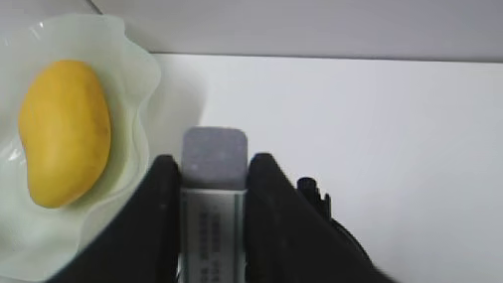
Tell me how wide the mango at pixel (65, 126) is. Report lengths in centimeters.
Roughly 6.5cm.
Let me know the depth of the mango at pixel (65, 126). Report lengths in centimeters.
Looks like 34.6cm.
